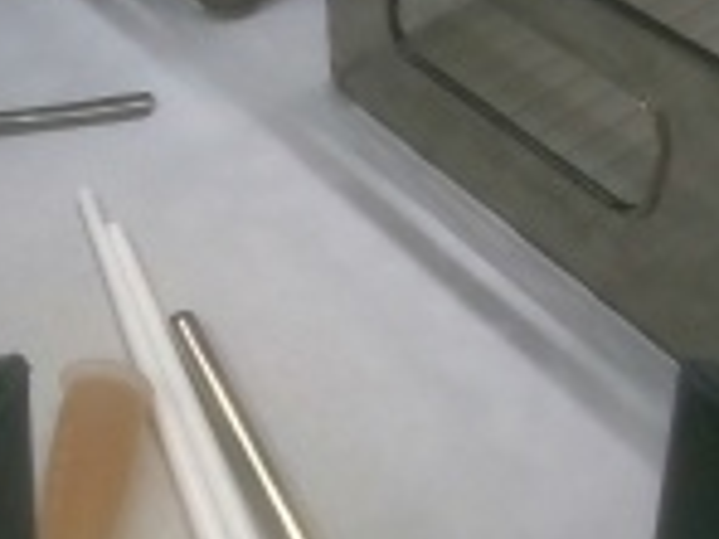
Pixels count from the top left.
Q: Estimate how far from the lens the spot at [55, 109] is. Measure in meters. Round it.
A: 0.31 m
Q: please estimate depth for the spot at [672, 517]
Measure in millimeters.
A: 99 mm
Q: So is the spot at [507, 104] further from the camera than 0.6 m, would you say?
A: No
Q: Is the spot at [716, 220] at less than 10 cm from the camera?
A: No
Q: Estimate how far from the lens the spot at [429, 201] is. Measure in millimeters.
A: 280 mm
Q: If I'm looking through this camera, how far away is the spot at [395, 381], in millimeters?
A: 241 mm
